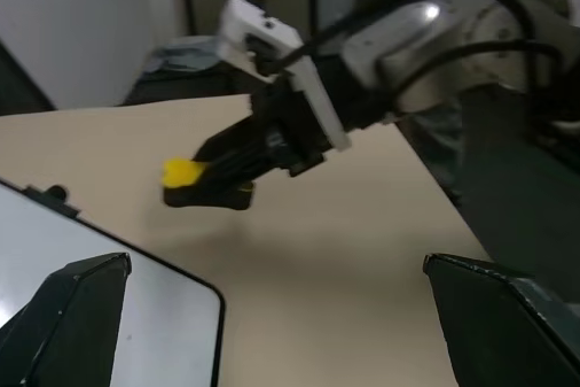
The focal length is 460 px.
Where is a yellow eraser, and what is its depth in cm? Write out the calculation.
Position in the image: (181, 172)
Endpoints: (164, 173), (201, 173)
Size in pixels = 201 - 164 = 37 px
Physical size ≈ 2.7 cm
Distance from the camera = focal length × physical size / size in pixels = 460 × 2.7 / 37 = 33.6 cm
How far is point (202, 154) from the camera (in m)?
0.321
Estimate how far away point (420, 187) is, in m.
0.401
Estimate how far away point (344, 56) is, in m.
0.260
